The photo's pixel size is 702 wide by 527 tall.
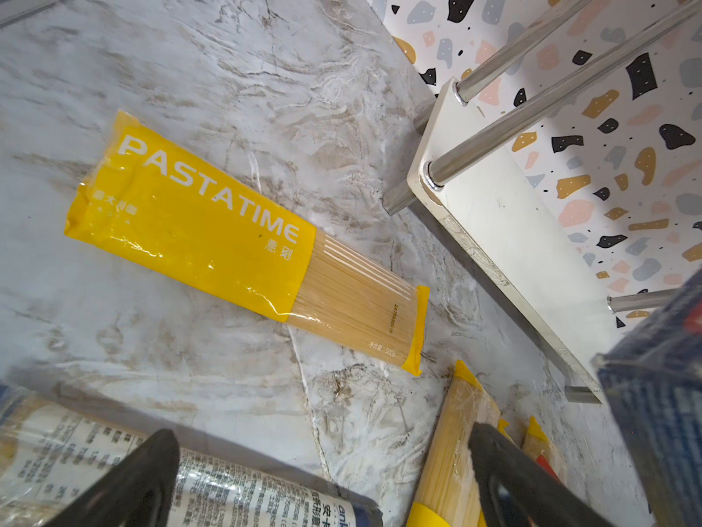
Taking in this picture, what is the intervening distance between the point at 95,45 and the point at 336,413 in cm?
32.4

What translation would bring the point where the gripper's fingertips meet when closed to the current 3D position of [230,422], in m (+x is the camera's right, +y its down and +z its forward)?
(-0.076, 0.050, 0.106)

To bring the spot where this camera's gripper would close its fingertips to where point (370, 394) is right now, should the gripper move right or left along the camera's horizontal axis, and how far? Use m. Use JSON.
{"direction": "right", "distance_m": 0.027}

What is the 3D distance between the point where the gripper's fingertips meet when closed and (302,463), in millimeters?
161

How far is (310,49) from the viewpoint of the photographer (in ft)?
1.149

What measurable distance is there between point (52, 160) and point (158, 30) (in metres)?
0.140

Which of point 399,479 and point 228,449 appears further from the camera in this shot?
point 399,479

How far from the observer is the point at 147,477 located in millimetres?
69

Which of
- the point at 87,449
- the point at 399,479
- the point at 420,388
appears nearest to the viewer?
the point at 87,449

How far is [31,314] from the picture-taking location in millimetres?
150

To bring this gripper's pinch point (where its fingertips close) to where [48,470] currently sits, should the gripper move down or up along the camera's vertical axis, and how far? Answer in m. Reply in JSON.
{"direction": "down", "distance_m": 0.034}

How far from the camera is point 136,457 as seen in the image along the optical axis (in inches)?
2.76

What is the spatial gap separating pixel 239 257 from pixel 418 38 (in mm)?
478

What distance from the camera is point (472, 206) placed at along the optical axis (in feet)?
1.138

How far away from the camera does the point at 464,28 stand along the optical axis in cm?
47.3

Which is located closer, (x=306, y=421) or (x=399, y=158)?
(x=306, y=421)

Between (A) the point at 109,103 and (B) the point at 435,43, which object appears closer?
(A) the point at 109,103

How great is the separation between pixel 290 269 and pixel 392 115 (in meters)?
0.288

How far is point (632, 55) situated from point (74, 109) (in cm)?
35.4

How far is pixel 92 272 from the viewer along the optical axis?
0.561 ft

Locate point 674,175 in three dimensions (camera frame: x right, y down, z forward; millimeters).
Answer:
(506, -129, 521)

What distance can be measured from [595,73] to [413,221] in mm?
202

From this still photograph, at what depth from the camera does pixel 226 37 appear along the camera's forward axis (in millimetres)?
281

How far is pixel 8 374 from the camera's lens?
0.453ft

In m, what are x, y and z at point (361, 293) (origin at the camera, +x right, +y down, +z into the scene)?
(0.009, 0.026, 0.267)

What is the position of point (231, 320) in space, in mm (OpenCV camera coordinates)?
(-91, 41, 216)

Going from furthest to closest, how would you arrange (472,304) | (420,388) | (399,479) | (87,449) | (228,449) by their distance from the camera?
1. (472,304)
2. (420,388)
3. (399,479)
4. (228,449)
5. (87,449)
